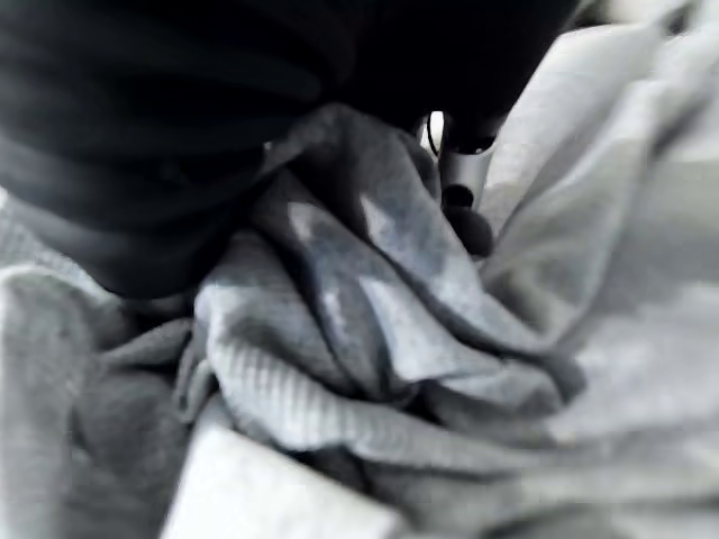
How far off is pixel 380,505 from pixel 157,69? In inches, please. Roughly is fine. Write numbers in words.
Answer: Three inches
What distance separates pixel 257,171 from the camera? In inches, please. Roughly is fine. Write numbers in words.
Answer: Three inches
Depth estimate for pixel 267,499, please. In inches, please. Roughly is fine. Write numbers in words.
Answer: Three inches
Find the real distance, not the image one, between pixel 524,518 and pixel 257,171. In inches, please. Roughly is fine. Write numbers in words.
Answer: Four inches
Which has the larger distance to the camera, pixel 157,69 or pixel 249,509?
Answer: Pixel 249,509
